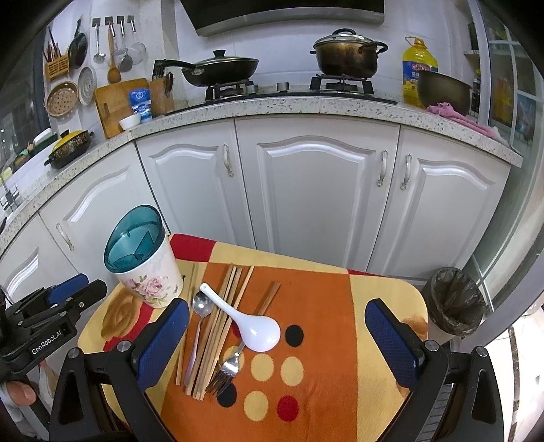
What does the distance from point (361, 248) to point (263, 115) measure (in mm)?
538

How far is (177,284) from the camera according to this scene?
334mm

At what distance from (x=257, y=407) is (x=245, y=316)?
0.135m

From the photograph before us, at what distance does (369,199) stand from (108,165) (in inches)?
34.66

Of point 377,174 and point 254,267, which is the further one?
point 377,174

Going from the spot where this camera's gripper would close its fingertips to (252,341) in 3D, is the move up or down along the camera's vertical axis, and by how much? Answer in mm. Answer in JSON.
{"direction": "down", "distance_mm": 100}

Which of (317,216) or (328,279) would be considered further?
(317,216)

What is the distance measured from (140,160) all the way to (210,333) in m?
0.763

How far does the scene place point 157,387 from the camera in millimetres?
214

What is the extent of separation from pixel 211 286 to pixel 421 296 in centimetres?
37.3

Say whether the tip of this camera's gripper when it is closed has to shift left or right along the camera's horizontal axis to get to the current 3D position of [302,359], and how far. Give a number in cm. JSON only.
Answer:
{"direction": "right", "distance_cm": 3.7}

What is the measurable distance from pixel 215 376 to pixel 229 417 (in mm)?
61

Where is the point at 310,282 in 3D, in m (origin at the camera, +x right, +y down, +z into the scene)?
(0.062, 0.069, 0.343)

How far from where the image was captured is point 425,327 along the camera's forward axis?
0.246m

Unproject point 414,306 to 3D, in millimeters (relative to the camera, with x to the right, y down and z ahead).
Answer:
(232, 108, 278)

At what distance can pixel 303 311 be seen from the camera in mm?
303

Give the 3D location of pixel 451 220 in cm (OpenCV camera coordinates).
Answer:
(58.3, -7.0, 50.3)

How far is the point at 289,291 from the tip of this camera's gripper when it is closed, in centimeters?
21.1

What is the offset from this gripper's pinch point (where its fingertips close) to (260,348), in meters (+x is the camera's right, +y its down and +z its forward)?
(-0.019, 0.109, 0.130)

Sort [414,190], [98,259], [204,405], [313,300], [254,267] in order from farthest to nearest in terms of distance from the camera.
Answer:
[98,259] > [414,190] > [254,267] > [313,300] > [204,405]

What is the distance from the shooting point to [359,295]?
313 millimetres

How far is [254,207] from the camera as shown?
706mm

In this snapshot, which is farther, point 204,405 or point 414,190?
point 414,190

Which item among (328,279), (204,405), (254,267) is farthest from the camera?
(254,267)

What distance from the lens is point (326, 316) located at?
0.292 metres

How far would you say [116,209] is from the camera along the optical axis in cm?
61.6

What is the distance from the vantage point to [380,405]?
0.583 feet
